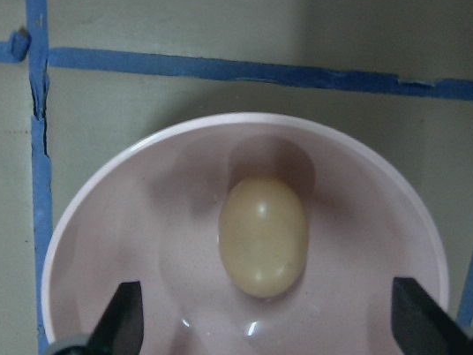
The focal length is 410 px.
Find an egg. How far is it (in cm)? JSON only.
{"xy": [263, 222], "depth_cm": 18.2}
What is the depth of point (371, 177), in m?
0.159
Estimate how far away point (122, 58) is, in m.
0.196
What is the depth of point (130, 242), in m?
0.195
